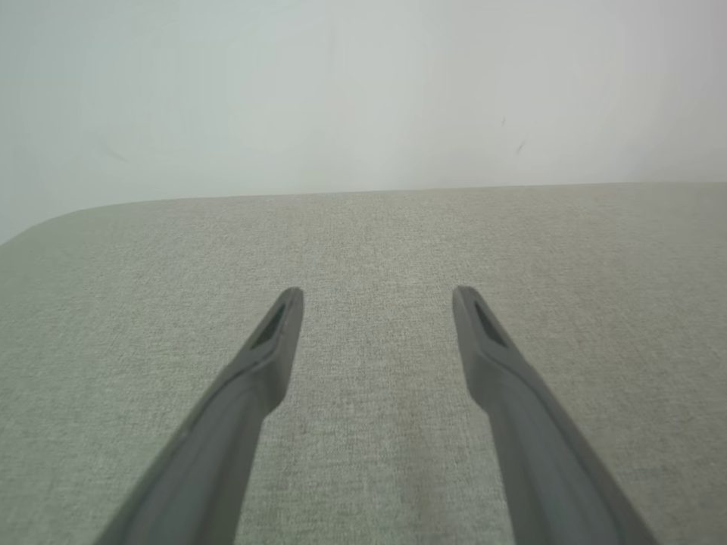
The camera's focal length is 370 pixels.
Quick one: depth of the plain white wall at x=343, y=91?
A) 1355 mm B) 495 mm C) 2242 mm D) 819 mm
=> B)
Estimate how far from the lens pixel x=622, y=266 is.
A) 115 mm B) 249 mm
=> B)
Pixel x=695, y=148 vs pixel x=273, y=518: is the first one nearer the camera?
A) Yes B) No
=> B)
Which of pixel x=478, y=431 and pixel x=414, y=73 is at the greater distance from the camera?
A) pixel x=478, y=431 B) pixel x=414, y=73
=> B)
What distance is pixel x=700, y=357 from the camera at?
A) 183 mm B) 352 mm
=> A)
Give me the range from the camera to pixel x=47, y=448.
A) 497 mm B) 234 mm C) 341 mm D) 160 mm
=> D)
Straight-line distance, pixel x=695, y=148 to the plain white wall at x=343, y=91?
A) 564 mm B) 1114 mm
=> A)
